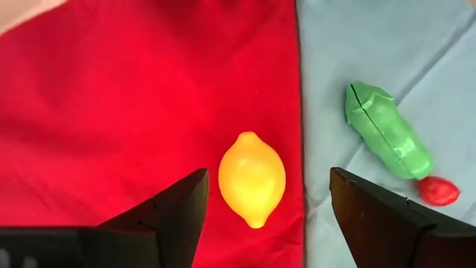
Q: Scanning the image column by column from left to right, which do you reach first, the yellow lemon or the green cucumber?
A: The yellow lemon
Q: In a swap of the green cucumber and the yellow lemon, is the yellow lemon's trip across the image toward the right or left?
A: Right
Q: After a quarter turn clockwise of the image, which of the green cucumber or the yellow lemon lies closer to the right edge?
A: The green cucumber
